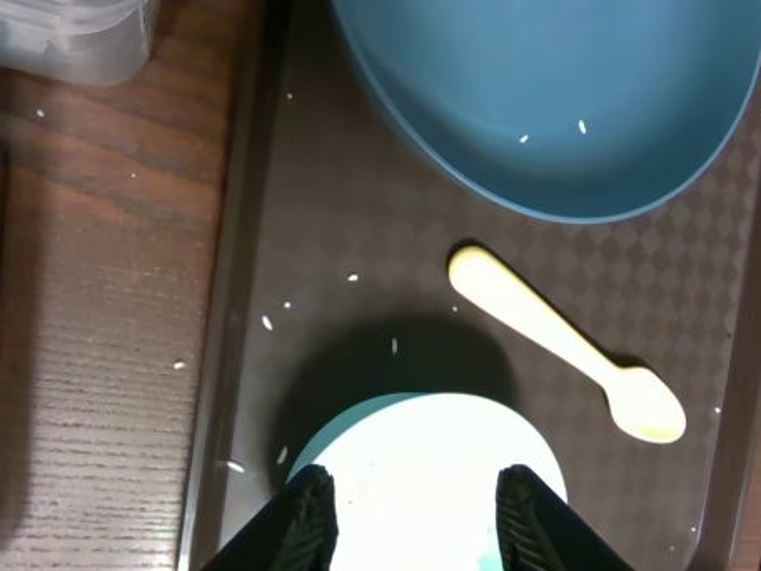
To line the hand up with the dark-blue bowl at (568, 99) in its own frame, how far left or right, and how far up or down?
Right 0.074 meters, then up 0.046 meters
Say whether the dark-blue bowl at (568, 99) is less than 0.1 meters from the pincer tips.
No
